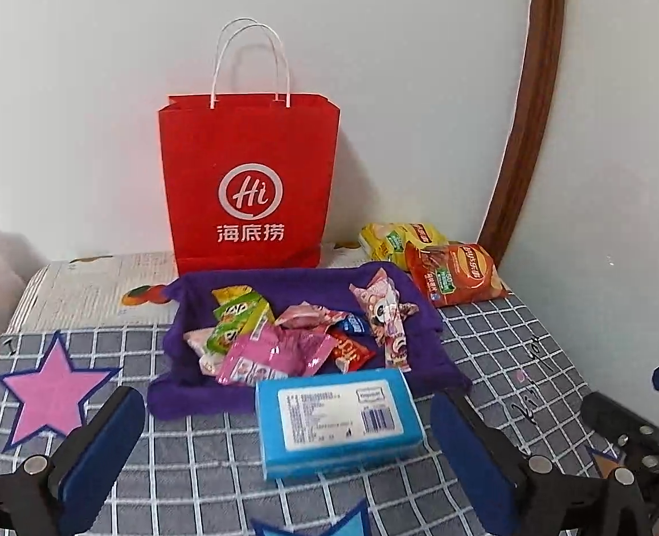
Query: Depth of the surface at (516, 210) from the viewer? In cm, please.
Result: 73.0
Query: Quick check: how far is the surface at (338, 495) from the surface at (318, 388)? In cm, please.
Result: 11.1
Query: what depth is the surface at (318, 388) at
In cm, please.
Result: 32.6
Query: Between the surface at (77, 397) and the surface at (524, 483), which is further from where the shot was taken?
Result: surface at (77, 397)
